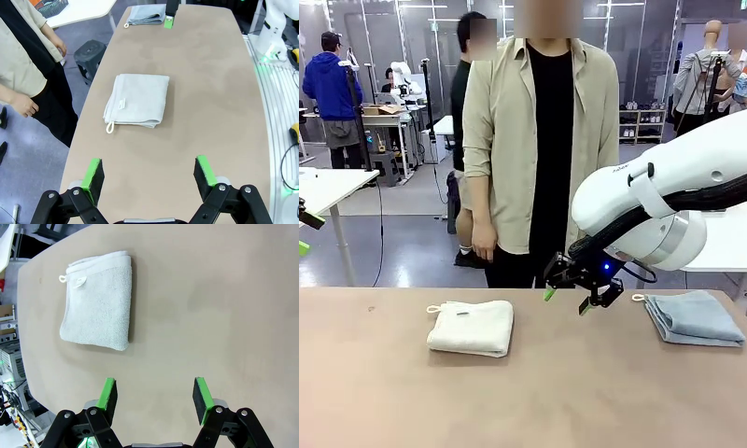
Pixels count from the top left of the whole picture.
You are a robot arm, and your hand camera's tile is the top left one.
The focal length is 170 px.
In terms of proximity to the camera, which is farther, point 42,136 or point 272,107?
point 42,136

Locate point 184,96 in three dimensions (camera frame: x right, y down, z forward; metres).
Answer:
(0.111, -0.061, 0.517)

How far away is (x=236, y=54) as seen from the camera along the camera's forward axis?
0.577 metres

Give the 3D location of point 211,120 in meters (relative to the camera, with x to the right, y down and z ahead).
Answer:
(0.179, 0.013, 0.469)

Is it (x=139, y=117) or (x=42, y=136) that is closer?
(x=139, y=117)

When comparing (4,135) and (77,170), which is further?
(4,135)

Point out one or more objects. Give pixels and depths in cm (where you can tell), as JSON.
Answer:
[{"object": "dark mesh basket", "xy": [51, 7]}, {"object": "dark stool", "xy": [93, 51], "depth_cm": 140.4}, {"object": "towel", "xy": [145, 14], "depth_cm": 73.7}]

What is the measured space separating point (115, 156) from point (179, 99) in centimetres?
25.4

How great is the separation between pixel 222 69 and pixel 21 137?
2089 millimetres

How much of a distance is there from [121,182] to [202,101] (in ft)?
1.092

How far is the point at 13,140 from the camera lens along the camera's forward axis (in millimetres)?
1593

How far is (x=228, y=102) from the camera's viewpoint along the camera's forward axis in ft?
1.602

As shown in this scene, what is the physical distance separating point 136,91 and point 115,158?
217 millimetres

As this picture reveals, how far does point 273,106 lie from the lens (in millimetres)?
600

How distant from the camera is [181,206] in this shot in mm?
373

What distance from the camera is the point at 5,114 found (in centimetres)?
176.6

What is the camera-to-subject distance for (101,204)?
396 mm

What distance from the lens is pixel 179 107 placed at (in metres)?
0.501
